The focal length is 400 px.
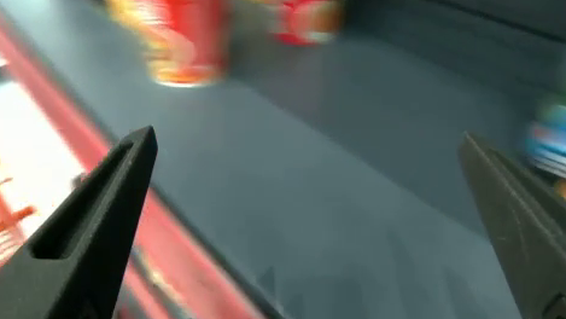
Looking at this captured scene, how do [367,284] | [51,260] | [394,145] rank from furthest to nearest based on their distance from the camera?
[394,145]
[367,284]
[51,260]

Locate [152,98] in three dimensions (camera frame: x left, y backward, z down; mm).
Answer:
(124, -377, -58)

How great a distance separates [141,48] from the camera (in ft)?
1.45

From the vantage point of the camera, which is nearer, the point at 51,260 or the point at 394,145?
the point at 51,260

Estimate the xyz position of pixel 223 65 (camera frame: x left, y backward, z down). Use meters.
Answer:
(0.061, -0.414, -0.098)

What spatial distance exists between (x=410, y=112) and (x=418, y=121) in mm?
13

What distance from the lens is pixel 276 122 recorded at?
350 millimetres

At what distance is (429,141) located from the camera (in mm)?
331

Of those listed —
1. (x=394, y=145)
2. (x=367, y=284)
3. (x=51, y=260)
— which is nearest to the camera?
(x=51, y=260)

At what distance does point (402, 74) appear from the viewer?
40.5cm

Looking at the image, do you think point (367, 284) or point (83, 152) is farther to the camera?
point (83, 152)

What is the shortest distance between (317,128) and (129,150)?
0.821ft

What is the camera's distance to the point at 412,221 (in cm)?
27.5

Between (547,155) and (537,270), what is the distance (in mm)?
230

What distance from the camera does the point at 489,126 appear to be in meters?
0.34

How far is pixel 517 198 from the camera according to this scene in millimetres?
93

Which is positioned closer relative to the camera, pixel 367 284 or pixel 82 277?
pixel 82 277

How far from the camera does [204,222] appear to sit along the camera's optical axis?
27.6cm

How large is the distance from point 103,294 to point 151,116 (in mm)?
292

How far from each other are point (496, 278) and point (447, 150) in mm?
113

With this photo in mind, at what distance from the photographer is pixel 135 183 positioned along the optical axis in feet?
0.34

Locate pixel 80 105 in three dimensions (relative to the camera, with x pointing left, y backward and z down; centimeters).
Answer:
(18.7, -36.5, -5.0)

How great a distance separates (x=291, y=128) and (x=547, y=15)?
9.18 inches
